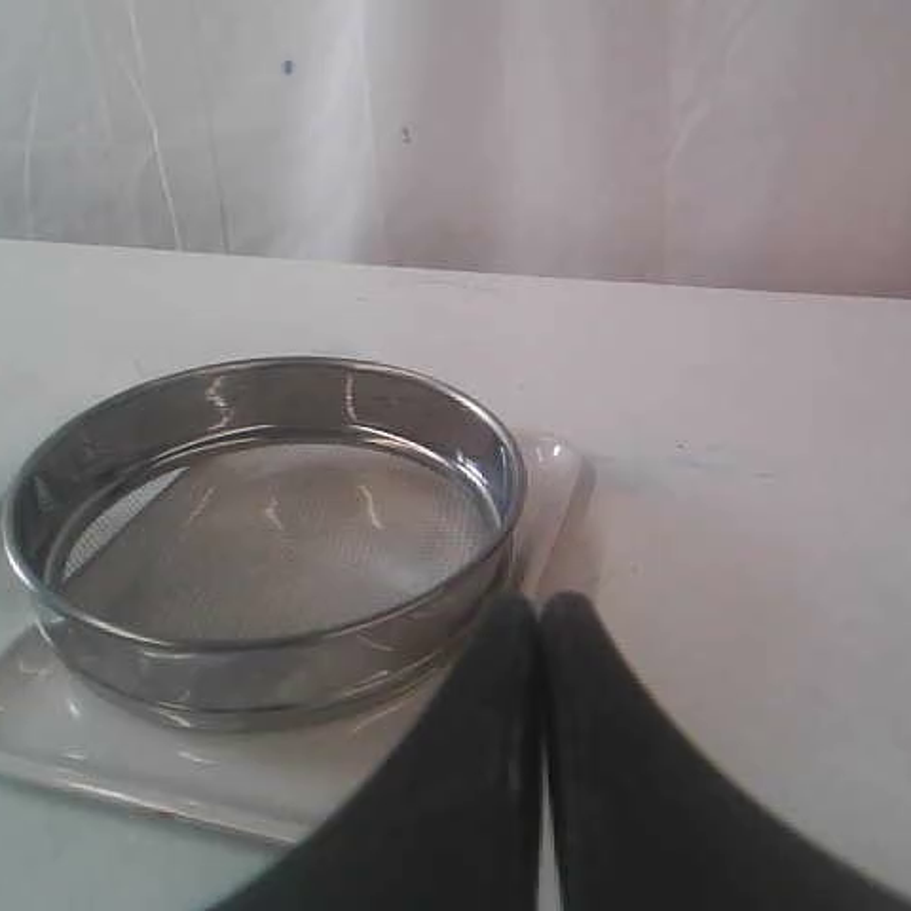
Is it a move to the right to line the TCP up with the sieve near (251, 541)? No
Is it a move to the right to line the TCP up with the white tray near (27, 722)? No
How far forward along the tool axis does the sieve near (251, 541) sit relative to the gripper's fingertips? 0.274 m
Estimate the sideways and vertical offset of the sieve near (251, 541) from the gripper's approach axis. 0.119 m left, 0.124 m down
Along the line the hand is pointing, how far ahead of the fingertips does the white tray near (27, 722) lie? 0.179 m
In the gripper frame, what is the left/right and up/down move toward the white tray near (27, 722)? 0.176 m left, 0.146 m down
